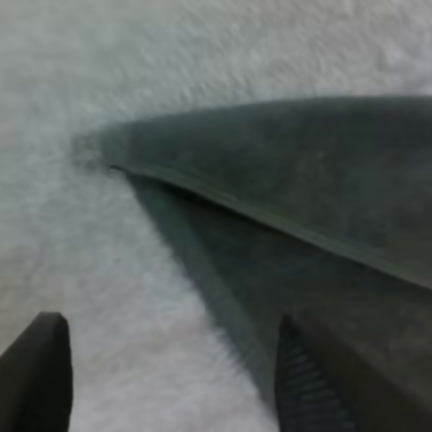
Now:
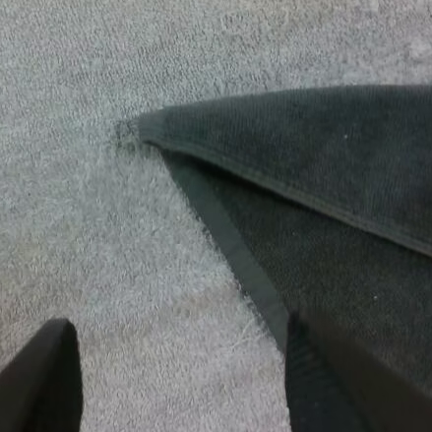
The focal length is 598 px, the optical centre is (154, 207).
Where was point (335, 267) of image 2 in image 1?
[312, 292]
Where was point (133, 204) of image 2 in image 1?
[94, 229]
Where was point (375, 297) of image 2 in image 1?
[353, 322]
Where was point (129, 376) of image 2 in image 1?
[94, 420]
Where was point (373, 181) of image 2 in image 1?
[351, 199]
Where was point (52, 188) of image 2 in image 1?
[2, 214]
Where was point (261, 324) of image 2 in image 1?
[236, 357]
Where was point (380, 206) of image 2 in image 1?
[358, 225]
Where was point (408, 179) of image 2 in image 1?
[386, 196]
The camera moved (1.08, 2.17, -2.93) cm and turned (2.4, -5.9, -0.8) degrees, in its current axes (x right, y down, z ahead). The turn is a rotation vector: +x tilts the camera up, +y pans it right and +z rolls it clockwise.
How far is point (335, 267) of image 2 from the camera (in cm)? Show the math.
Match in image 1: (312, 292)
Lens distortion: small
Corrected for the turn = (312, 292) rotated by (-2.4, 5.9, 0.8) degrees = (380, 324)
Shift in y = 324 - 267 = 57 px
Pixels from centre = 324 - 207 = 117 px
Depth = (focal length * move down - pixels from centre * move ahead) / shift = (598 * 2.17 - 117 * (-2.93)) / 57 = (1297.66 - (-342.81)) / 57 = 1640.47 / 57 = 28.8 cm
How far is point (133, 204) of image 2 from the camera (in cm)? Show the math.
Match in image 1: (94, 229)
Lens distortion: small
Corrected for the turn = (94, 229) rotated by (-2.4, 5.9, 0.8) degrees = (155, 254)
Shift in y = 254 - 204 = 50 px
Pixels from centre = 254 - 207 = 47 px
Depth = (focal length * move down - pixels from centre * move ahead) / shift = (598 * 2.17 - 47 * (-2.93)) / 50 = (1297.66 - (-137.71)) / 50 = 1435.37 / 50 = 28.7 cm
